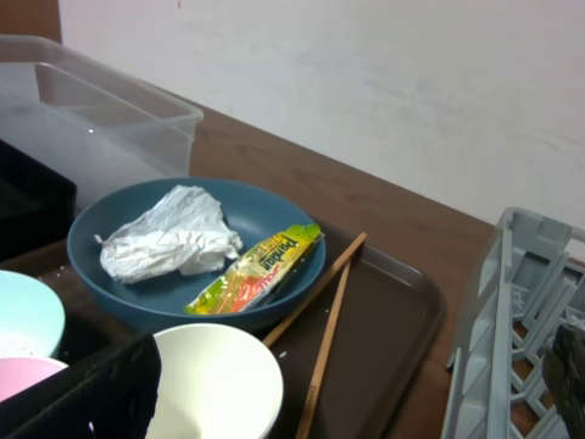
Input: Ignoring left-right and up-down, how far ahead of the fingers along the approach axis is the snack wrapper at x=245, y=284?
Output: 0.200m.
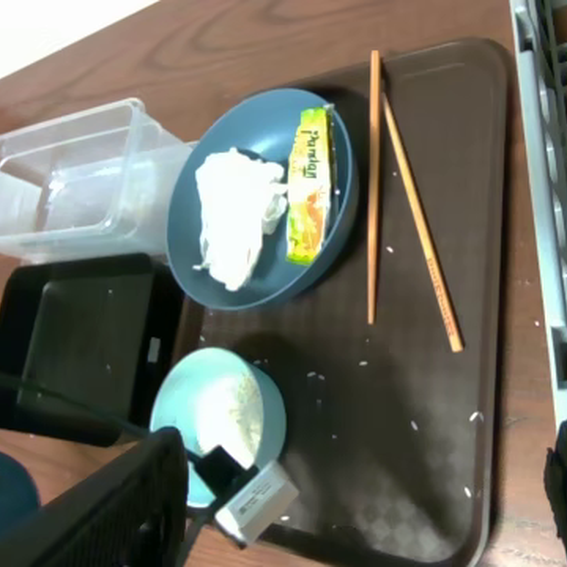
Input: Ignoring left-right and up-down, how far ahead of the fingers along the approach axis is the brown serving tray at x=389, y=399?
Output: 0.234m.
